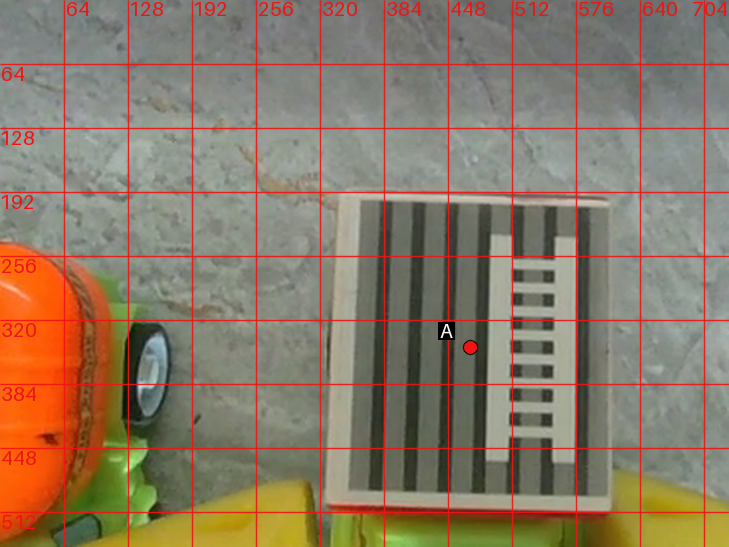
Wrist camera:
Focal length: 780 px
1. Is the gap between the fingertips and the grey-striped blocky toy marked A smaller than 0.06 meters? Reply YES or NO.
YES.
